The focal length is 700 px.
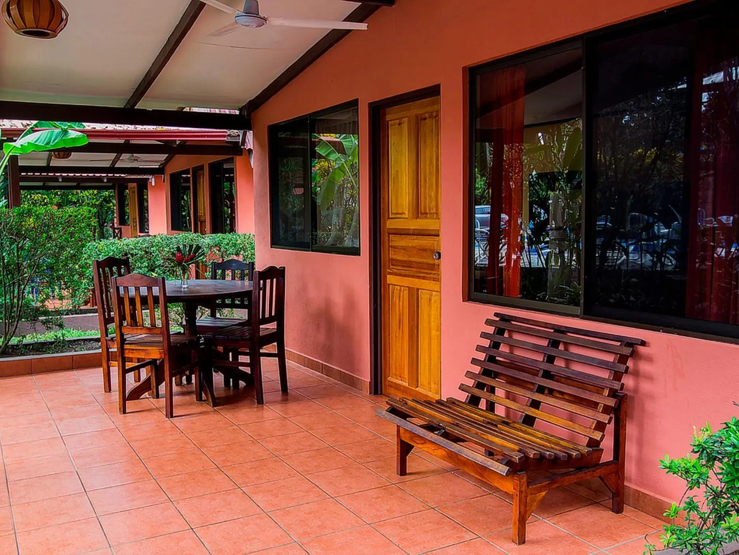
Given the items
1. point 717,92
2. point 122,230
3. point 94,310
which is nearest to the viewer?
point 717,92

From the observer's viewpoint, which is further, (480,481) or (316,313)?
(316,313)

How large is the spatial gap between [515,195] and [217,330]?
2584 millimetres

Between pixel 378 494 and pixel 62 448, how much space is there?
2066 millimetres

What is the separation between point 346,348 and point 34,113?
359 cm

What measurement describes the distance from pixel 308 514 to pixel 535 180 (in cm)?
217

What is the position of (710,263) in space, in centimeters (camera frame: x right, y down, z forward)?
(149, -6, 307)

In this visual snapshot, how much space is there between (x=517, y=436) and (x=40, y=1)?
11.0 ft

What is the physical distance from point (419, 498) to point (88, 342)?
4802 millimetres

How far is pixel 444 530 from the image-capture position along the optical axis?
3163 mm

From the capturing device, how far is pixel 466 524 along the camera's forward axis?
3221mm

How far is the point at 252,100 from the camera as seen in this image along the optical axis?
7.22 m

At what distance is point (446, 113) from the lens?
449 cm

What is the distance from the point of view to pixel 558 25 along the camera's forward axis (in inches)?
143

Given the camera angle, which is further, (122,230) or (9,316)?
(122,230)

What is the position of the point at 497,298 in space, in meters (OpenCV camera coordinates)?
(0.77, 0.12, 4.21)

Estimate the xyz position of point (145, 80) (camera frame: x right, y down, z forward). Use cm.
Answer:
(-203, -178, 625)

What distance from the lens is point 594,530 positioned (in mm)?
3158

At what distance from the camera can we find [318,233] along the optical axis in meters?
6.31

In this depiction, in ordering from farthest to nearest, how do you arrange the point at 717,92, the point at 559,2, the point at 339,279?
the point at 339,279, the point at 559,2, the point at 717,92

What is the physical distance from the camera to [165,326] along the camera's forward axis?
4.83 m

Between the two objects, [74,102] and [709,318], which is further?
[74,102]

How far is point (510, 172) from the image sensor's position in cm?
411
